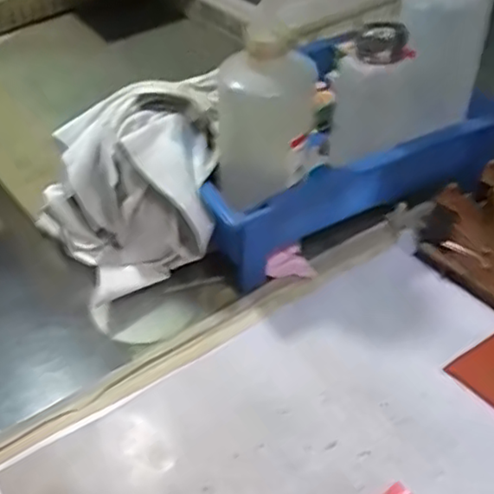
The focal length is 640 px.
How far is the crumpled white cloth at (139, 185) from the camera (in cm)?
54.6
